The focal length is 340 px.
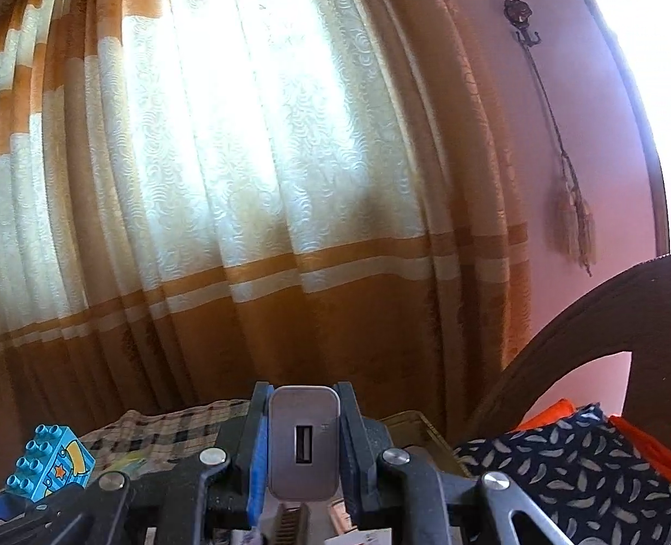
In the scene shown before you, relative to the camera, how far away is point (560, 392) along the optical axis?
0.46 metres

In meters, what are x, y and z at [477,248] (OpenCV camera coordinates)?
(0.204, -0.038, 0.451)

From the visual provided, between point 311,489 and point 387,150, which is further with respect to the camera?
point 387,150

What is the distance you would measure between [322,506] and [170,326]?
0.54 m

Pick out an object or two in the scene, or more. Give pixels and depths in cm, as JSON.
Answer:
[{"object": "charger", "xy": [304, 443], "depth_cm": 8.9}]

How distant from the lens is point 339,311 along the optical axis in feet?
1.85

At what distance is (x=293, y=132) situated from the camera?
53.2 cm

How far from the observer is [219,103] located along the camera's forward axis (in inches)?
21.35

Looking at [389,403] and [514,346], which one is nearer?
[514,346]

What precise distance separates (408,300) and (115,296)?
2.096ft

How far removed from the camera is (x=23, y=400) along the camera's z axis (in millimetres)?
812

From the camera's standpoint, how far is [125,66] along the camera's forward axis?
0.55 meters

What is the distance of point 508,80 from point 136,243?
0.84m

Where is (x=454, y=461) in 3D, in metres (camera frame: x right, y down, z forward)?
(0.091, 0.134, 0.205)

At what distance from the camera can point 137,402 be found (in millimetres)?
685

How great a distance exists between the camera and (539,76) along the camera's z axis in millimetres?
504

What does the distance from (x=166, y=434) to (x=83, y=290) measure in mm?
549
